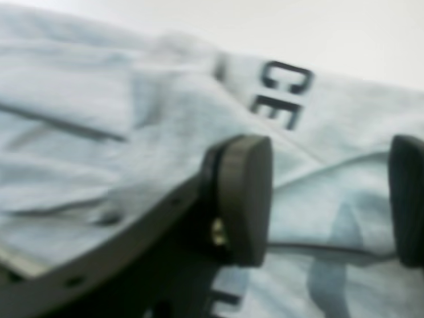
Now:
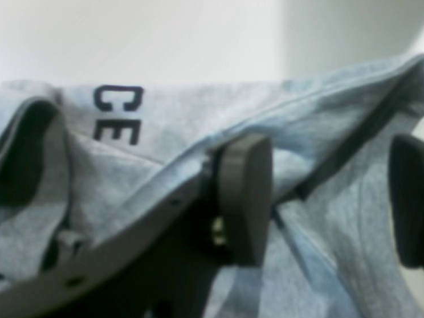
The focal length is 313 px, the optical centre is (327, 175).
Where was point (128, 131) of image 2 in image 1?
[286, 114]
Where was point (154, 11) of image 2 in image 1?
out of view
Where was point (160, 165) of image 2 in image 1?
[316, 161]
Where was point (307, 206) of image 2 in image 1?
out of view
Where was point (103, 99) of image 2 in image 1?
[270, 75]
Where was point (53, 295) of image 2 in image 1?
on the gripper
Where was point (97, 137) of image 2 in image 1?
[254, 111]
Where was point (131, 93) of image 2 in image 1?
[301, 76]
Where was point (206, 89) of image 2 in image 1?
[379, 89]
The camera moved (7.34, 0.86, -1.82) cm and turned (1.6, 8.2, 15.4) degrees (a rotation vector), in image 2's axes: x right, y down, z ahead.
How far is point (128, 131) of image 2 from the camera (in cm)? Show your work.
Match in image 1: (286, 114)
Lens distortion: small
With the camera's turn undone = (286, 114) rotated by (-1.6, -8.2, -15.4) degrees = (226, 141)
Parallax in x = 226 − 128 = 98 px
Pixels from centre = 226 − 327 = -101 px
Depth = (focal length × move right − pixels from centre × move ahead) ÷ parallax = (313 × 7.34 − (-101) × (-1.82)) ÷ 98 = (2297.42 − 183.82) ÷ 98 = 2113.6 ÷ 98 = 21.6 cm
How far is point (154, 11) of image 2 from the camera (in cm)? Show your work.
Match in image 1: out of view, so can't triangulate
Depth ≈ 23.1 cm
